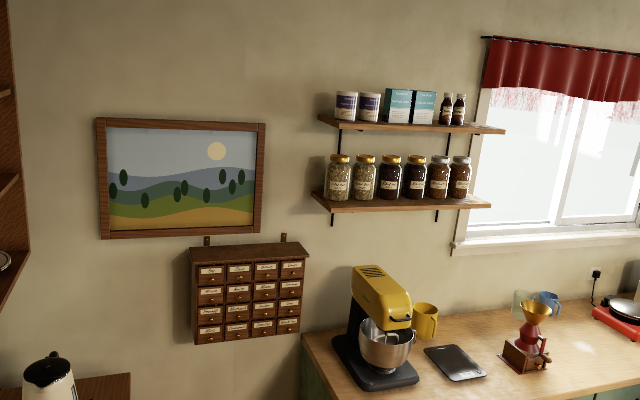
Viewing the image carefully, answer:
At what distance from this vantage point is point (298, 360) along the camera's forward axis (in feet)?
6.924

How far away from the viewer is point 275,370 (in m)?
2.084

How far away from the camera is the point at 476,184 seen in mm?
9330

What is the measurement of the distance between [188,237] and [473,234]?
131.7cm

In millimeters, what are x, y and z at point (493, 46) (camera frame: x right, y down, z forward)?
(697, -617, 1928)

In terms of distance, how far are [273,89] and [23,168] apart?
854mm

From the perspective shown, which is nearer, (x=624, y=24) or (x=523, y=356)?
(x=523, y=356)

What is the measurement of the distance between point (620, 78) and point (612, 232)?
0.834m

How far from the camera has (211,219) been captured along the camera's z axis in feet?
5.830

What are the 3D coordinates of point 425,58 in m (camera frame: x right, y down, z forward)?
(0.416, -0.558, 1.891)

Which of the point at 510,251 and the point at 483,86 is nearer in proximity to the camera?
the point at 483,86

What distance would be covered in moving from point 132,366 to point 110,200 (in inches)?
26.62

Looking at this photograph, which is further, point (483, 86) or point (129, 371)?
point (483, 86)

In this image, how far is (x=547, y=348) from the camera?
211.4 centimetres

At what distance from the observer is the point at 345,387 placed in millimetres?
1745

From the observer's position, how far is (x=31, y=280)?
64.25 inches

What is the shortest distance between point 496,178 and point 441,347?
28.502 feet

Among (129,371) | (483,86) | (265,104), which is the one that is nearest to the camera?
(265,104)

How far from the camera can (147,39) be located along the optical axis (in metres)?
1.537

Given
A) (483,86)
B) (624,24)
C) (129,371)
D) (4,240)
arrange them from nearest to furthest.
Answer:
(4,240), (129,371), (483,86), (624,24)

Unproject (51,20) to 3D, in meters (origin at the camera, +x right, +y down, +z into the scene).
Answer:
(-0.803, -0.537, 1.435)

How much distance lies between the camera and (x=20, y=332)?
5.479 ft

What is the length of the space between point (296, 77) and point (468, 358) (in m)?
1.310
